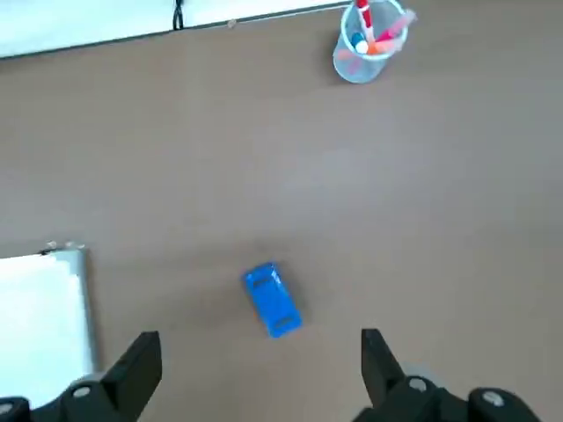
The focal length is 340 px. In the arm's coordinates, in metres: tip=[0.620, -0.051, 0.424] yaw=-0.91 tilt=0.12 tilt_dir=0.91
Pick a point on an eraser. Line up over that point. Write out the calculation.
Eraser: at (271, 300)
Spot straight below the gripper: (286, 247)
Error right in the picture ~ -0.022 m
Error up in the picture ~ -0.079 m
Picture right, in the arm's axes = (cos(yaw), sin(yaw)) = (cos(-0.91), sin(-0.91)) = (0.614, -0.790)
Picture up, in the arm's axes = (-sin(yaw), cos(yaw)) = (0.790, 0.614)
Move = error right * picture right + error up * picture up = -0.022 * (0.614, -0.790) + (-0.079) * (0.790, 0.614) = (-0.076, -0.031) m
Target = tip + move = (0.620, -0.051) + (-0.076, -0.031) = (0.544, -0.082) m
Length of the move = sqrt((-0.076)**2 + (-0.031)**2) = 0.082 m
Lined up to begin with (within 0.02 m)? 0.082 >= 0.02, so no
